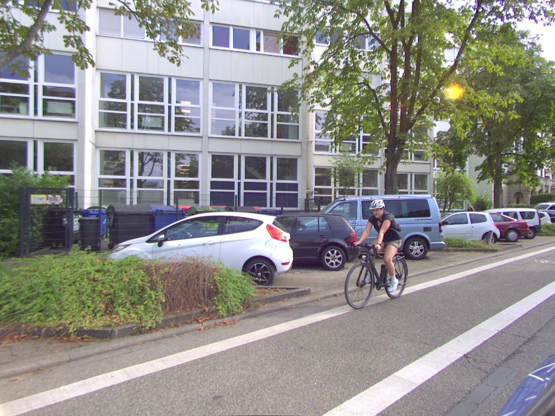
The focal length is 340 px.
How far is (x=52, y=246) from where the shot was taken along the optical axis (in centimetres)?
1129

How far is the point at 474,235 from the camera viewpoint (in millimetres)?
15289

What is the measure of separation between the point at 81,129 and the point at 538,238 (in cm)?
2264

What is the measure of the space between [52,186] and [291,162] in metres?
13.2

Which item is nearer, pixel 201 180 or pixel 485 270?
pixel 485 270

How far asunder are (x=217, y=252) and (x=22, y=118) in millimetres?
13048

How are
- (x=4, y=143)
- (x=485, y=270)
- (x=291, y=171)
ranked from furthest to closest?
1. (x=291, y=171)
2. (x=4, y=143)
3. (x=485, y=270)

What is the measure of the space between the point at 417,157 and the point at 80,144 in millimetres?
24451

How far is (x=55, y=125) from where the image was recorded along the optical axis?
14481 mm

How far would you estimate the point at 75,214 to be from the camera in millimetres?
11620

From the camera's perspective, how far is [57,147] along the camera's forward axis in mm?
17084

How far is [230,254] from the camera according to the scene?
6.59 meters

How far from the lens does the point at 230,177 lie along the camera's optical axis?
18.3 m

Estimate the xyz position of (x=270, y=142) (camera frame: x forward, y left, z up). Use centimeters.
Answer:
(1877, 41, 346)

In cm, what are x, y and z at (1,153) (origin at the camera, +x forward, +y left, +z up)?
(1822, 1510, 285)

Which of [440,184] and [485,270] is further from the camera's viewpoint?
[440,184]

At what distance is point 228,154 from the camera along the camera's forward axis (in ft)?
60.0

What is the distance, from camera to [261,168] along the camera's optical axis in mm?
22048

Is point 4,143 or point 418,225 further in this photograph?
point 4,143

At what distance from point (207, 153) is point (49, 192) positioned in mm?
7915

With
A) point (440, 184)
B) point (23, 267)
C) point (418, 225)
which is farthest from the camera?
point (440, 184)

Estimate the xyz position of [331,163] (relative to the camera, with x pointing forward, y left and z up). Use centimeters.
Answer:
(2394, -374, 295)

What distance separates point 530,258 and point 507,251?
175 centimetres
